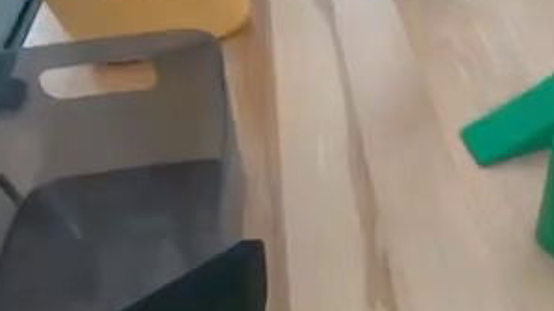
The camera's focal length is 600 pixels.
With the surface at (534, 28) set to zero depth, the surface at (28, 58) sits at -76 millimeters.
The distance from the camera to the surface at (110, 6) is 392 millimeters.
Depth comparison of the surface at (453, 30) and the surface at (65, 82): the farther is the surface at (453, 30).
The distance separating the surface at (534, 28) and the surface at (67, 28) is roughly 309 millimeters.
